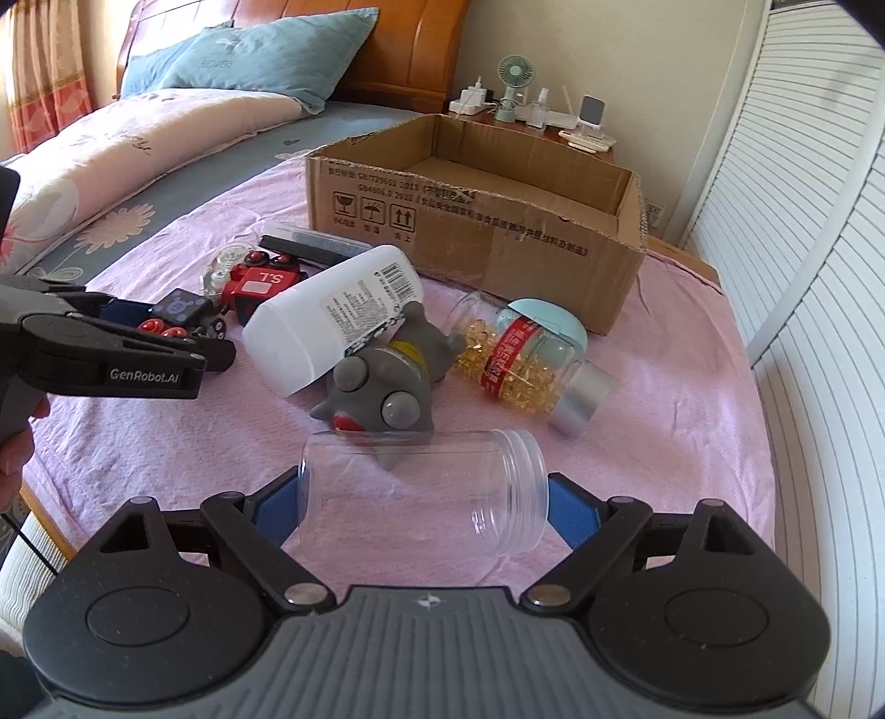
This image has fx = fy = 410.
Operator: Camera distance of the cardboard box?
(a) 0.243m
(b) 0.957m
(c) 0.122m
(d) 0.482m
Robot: (a) 0.243m
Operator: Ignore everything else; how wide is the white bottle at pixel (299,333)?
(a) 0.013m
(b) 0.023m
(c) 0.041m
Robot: (c) 0.041m
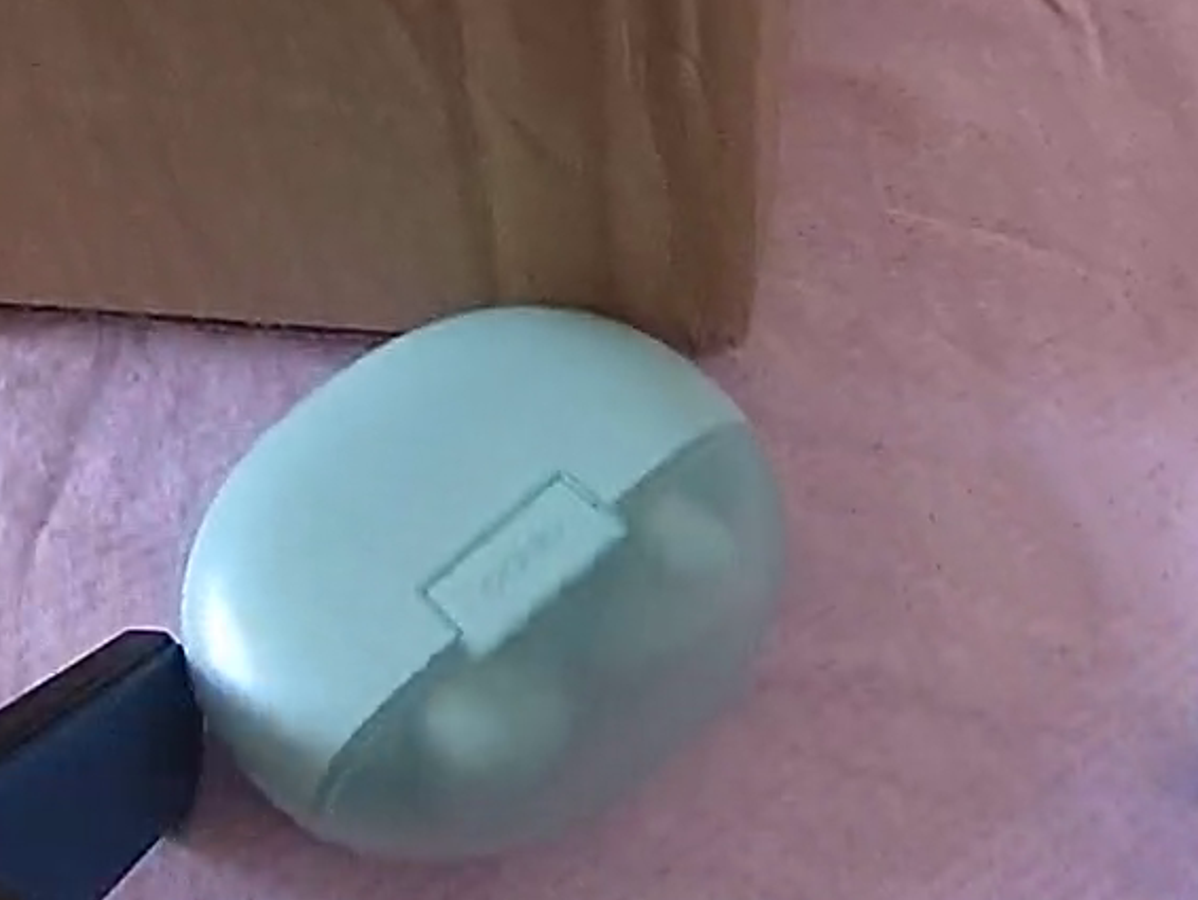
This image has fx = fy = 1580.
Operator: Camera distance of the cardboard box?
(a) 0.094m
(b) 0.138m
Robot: (b) 0.138m
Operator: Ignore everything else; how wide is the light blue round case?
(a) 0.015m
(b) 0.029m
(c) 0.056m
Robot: (c) 0.056m
